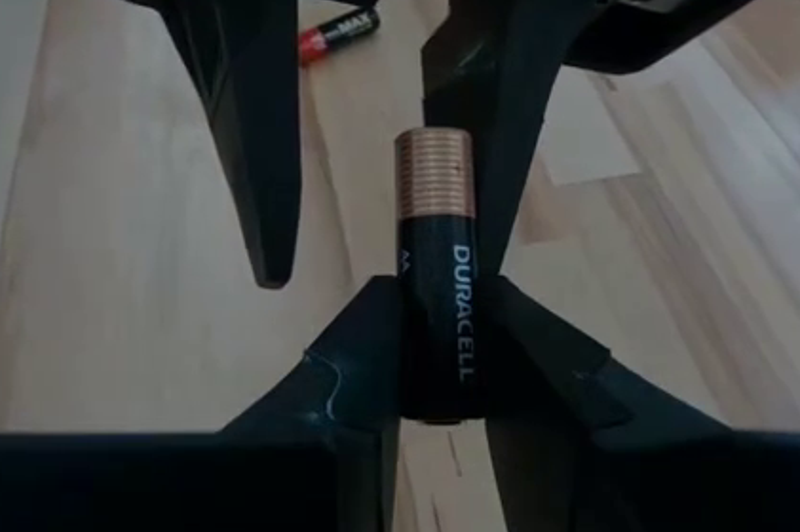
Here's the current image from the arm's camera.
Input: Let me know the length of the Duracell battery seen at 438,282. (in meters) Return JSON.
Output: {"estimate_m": 0.048}
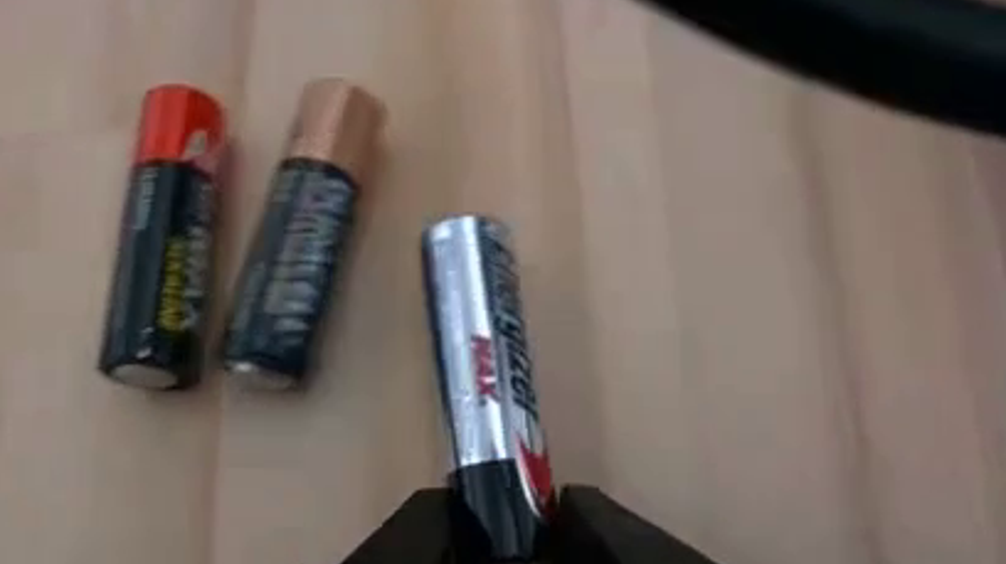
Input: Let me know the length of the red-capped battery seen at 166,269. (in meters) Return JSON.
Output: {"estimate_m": 0.048}
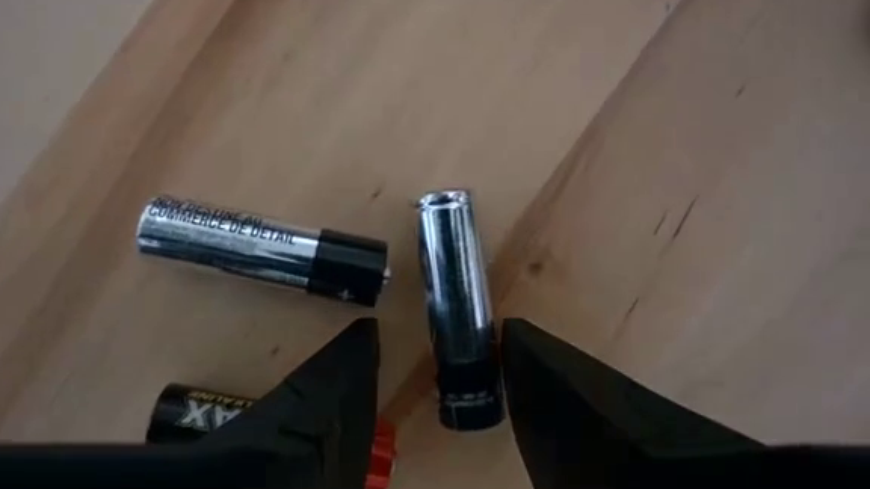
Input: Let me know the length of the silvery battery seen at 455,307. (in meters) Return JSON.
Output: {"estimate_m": 0.048}
